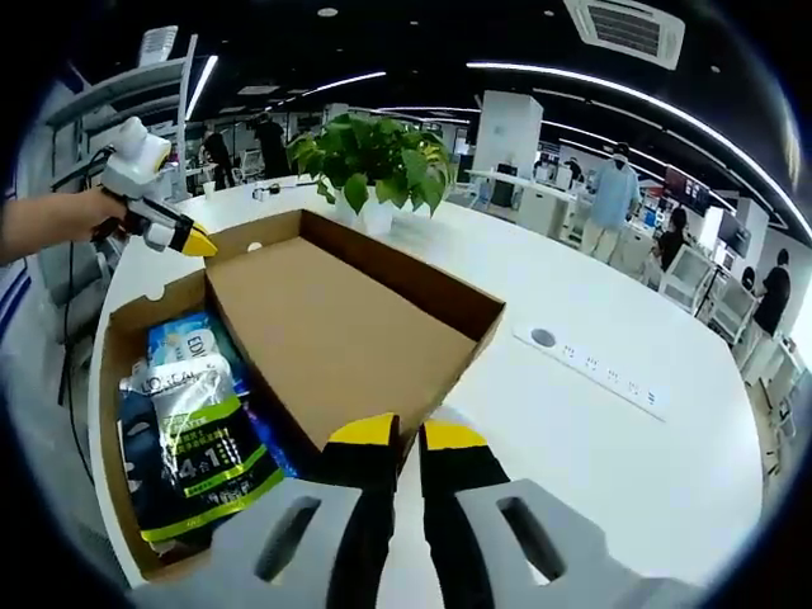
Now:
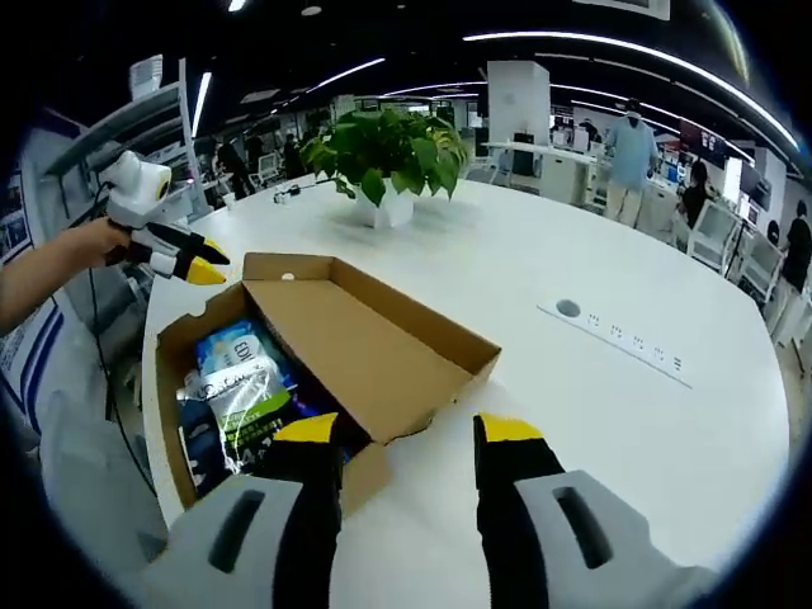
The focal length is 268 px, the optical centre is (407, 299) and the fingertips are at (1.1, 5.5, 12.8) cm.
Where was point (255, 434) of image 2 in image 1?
[197, 443]
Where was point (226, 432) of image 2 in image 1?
[168, 435]
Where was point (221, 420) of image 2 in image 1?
[162, 421]
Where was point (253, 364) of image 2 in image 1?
[204, 362]
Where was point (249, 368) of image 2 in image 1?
[200, 366]
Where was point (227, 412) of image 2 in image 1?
[171, 413]
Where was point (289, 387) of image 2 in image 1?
[240, 393]
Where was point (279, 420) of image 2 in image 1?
[226, 430]
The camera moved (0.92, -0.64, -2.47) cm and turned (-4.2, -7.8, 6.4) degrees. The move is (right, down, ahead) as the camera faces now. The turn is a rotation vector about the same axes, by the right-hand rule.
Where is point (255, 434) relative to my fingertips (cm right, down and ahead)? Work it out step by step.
In image 1: (197, 443)
Lens distortion: too large to triangulate
Depth ≈ 17.3 cm
Right of the camera ≈ -12.5 cm
Down from the camera ≈ 11.0 cm
Offset = (right, down, depth) - fingertips = (-12.5, 11.0, 17.3) - (1.1, 5.5, 12.8) = (-13.6, 5.5, 4.5) cm
Between the fingers? no
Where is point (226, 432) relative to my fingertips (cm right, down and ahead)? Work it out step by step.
In image 1: (168, 435)
Lens distortion: too large to triangulate
Depth ≈ 16.7 cm
Right of the camera ≈ -15.2 cm
Down from the camera ≈ 11.1 cm
Offset = (right, down, depth) - fingertips = (-15.2, 11.1, 16.7) - (1.1, 5.5, 12.8) = (-16.3, 5.6, 3.9) cm
Between the fingers? no
